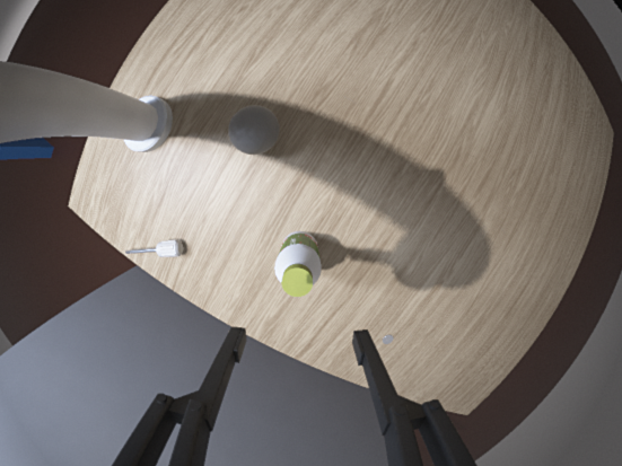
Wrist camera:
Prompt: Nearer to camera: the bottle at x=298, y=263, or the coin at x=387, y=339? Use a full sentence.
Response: Weighing the bottle at x=298, y=263 against the coin at x=387, y=339 for camera distance, the nearer is the bottle.

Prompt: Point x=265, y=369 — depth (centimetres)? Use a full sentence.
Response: Point x=265, y=369 appears at a camera distance of 74.4 centimetres.

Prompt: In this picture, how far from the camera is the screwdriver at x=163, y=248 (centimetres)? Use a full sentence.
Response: The screwdriver at x=163, y=248 appears at a camera distance of 31.7 centimetres.

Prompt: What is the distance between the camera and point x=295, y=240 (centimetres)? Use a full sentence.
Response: Along the camera's viewing axis, point x=295, y=240 is 28.6 centimetres out.

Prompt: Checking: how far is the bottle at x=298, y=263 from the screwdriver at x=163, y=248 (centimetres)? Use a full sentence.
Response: Between the bottle at x=298, y=263 and the screwdriver at x=163, y=248, the distance is 22.0 centimetres.

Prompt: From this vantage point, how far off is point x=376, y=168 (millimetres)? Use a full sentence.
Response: The distance from the camera to point x=376, y=168 is 327 millimetres.

